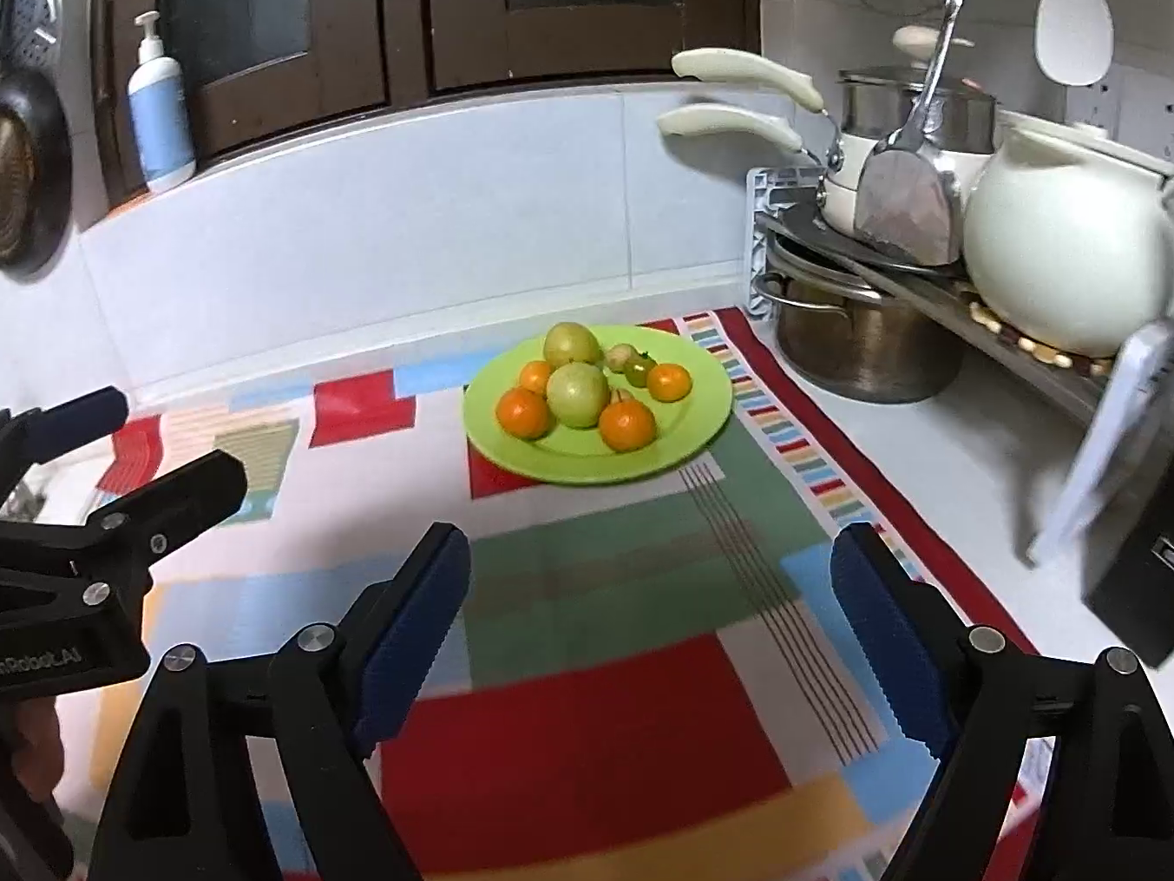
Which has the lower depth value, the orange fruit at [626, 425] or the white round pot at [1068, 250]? white round pot
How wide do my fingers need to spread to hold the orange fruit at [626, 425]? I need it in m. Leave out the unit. 0.040
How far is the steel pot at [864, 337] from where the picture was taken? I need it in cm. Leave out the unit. 41.0
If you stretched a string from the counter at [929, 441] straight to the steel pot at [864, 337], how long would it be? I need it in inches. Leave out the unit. 4.0
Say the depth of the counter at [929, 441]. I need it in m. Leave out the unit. 0.394
